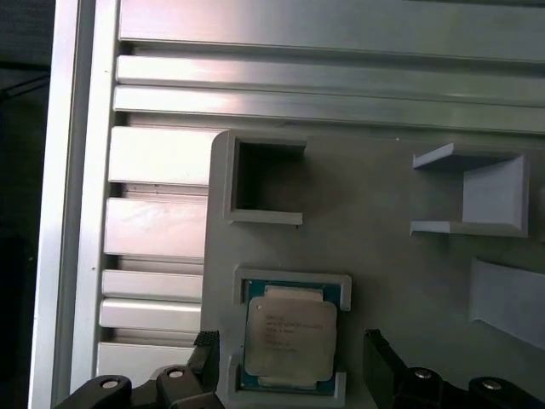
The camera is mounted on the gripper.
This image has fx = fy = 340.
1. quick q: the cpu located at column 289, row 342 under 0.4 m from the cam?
Yes
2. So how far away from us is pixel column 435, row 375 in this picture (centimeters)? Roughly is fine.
It's 11 cm away.
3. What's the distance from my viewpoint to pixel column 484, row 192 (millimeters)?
It's about 161 mm away.
